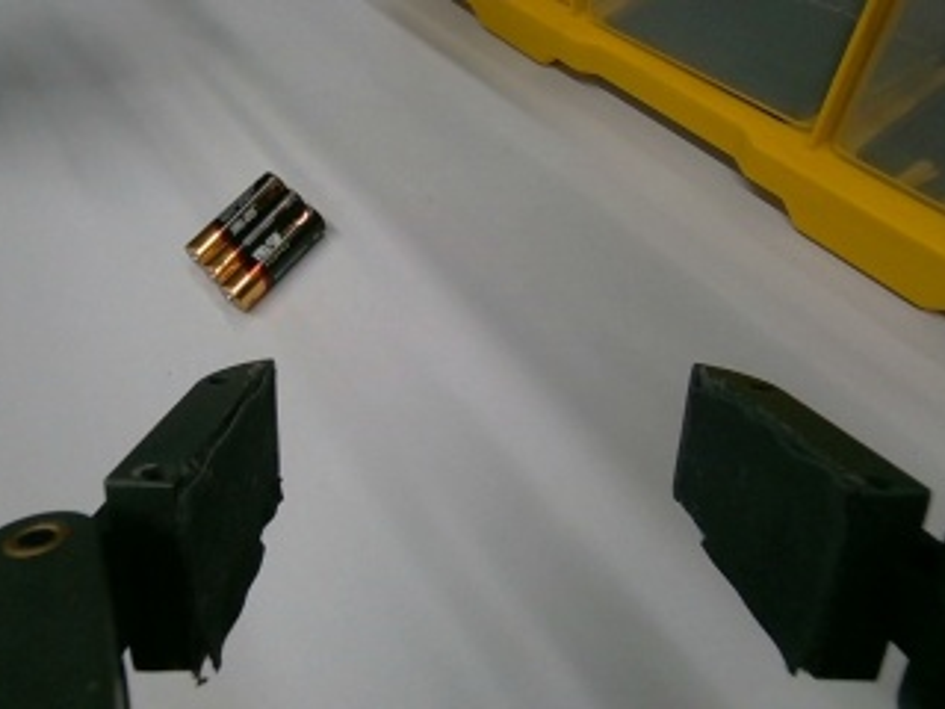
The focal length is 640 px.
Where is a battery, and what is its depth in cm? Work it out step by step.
Location: (214, 243)
Edge pixels: (198, 265), (273, 174)
Span in pixels = sqrt((273 - 198)**2 + (265 - 174)**2) = 118 px
Real span ~ 5.1 cm
Distance from the camera = focal length * real span / span in pixels = 640 * 5.1 / 118 = 27.7 cm
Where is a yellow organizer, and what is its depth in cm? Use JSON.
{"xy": [866, 98], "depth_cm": 19.7}
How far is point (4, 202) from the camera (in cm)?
32.3
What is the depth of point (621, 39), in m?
0.265
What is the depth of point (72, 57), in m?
0.386
